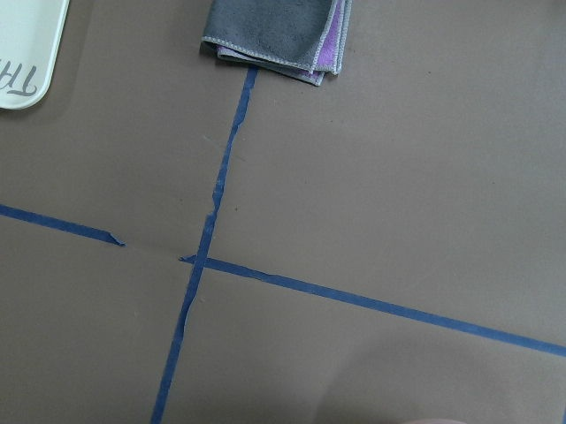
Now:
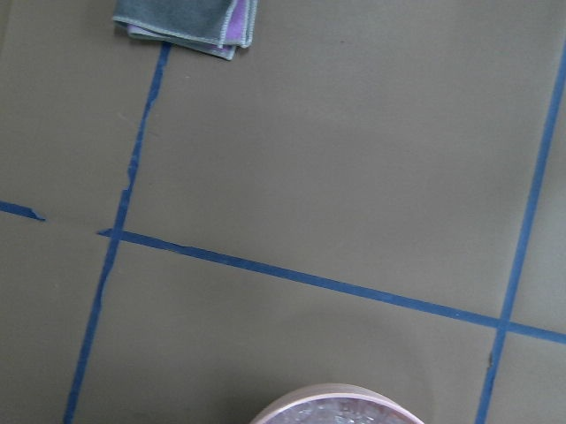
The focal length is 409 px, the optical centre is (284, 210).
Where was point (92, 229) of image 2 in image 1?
[174, 255]
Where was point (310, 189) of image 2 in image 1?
[398, 218]
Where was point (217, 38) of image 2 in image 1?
[309, 64]
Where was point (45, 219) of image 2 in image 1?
[124, 244]
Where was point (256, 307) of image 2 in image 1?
[342, 338]
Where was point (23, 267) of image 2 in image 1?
[99, 294]
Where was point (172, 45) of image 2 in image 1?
[259, 68]
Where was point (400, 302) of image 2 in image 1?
[485, 333]
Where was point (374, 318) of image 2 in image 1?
[460, 349]
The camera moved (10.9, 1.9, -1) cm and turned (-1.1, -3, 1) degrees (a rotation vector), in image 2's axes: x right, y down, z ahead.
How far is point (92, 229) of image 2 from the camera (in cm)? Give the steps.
Match in image 1: (174, 255)
Lens distortion: small
Without the rotation = (174, 255) rotated by (1.1, 3, -1) degrees = (198, 248)
Parallax in x = 198 - 92 = 106 px
Pixels from centre = 198 - 284 = -86 px
Depth = (focal length * move right - pixels from centre * move ahead) / parallax = (409 * 10.9 - (-86) * (-1)) / 106 = (4458.1 - 86) / 106 = 4372.1 / 106 = 41.2 cm
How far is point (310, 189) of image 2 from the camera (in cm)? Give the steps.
Match in image 1: (398, 218)
Lens distortion: small
Without the rotation = (398, 218) rotated by (1.1, 3, -1) degrees = (421, 208)
Parallax in x = 421 - 310 = 111 px
Pixels from centre = 421 - 284 = 137 px
Depth = (focal length * move right - pixels from centre * move ahead) / parallax = (409 * 10.9 - 137 * (-1)) / 111 = (4458.1 - (-137)) / 111 = 4595.1 / 111 = 41.4 cm
